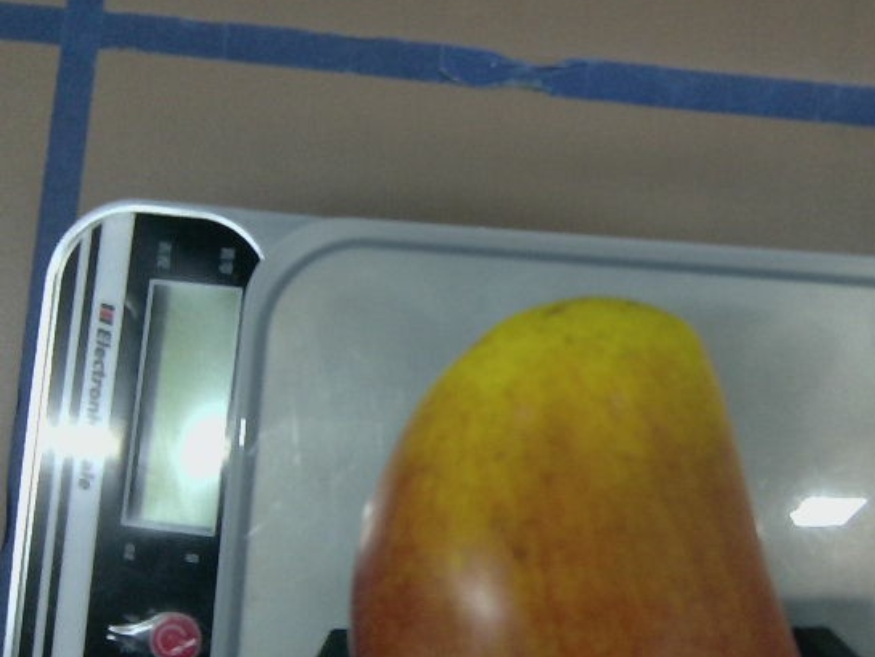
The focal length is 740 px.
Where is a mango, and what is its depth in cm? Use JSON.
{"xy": [565, 601], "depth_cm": 10.1}
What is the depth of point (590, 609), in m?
0.10
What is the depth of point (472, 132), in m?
0.18
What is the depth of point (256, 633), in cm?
14.9
